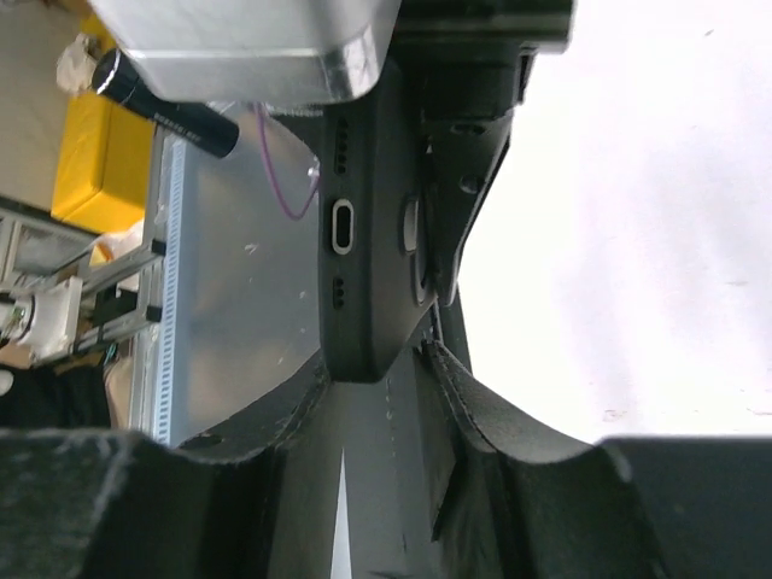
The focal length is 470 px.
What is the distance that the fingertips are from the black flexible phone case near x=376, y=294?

48 mm

